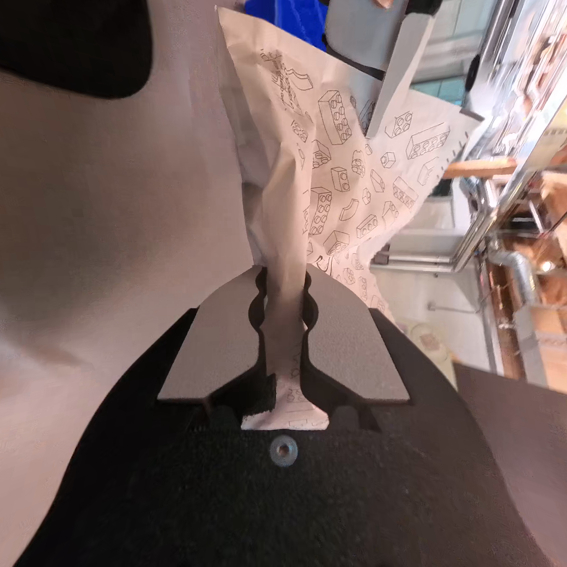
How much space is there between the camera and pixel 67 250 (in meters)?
0.145

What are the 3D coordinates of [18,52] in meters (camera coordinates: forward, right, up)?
(0.107, -0.119, 0.104)

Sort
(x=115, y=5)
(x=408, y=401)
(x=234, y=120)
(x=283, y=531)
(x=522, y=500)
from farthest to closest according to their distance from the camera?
1. (x=522, y=500)
2. (x=115, y=5)
3. (x=234, y=120)
4. (x=408, y=401)
5. (x=283, y=531)

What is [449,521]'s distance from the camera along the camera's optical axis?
0.041 meters

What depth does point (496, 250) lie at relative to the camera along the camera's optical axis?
3.889 meters

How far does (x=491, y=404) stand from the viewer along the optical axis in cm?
43.5

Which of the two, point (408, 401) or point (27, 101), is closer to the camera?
point (408, 401)

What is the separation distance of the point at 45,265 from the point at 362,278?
19.6cm

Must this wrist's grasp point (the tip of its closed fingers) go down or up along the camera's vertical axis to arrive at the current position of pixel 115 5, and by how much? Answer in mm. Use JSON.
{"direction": "up", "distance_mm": 152}

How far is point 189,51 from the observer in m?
0.214

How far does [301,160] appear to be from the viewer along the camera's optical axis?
105 millimetres

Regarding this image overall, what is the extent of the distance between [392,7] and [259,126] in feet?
0.348

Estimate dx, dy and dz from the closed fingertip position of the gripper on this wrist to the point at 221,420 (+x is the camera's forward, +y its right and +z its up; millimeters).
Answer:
(-86, -15, -42)

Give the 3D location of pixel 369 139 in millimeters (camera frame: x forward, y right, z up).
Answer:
(153, 56, 93)

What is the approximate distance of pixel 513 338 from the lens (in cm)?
326.8

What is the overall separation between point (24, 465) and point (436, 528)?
20.9 cm

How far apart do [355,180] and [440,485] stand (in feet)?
0.478

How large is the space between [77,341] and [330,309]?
167 millimetres

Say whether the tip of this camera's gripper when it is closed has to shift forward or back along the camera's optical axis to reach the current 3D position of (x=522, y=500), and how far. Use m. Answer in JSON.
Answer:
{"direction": "forward", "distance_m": 0.248}

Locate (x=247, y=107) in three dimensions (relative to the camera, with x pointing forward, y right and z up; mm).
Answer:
(104, -16, 77)

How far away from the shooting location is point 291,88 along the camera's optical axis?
0.115m

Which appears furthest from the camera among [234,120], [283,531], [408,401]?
[234,120]

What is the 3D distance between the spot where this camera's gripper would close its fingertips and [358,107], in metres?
0.108

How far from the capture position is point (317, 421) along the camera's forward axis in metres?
0.136

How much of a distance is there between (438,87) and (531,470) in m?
6.828

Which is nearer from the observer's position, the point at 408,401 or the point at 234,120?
the point at 408,401
